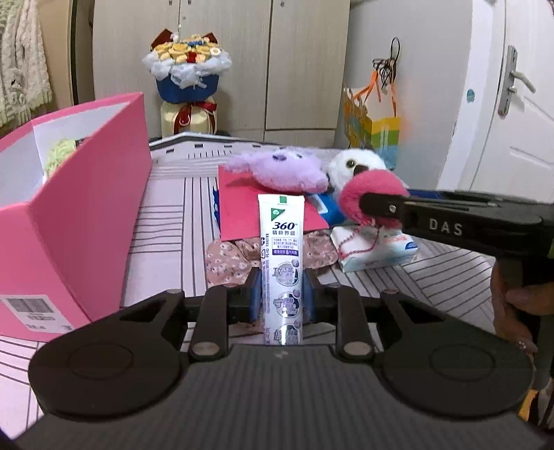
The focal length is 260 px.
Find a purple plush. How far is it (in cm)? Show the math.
Pixel: (293, 171)
Edges: (225, 168), (322, 170)
Span in pixels = √((322 - 225)² + (170 - 168)²) = 97 px
Real span ≈ 9.7 cm
Depth = focal length × real span / span in pixels = 260 × 9.7 / 97 = 26.0 cm
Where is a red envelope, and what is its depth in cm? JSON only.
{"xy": [239, 189], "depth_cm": 27.1}
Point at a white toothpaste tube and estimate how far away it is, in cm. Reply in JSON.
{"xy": [281, 213], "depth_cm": 15.3}
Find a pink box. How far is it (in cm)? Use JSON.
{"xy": [66, 232], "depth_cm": 9.7}
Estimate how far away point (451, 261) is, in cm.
23.6
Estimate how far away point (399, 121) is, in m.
0.678
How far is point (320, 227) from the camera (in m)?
0.218
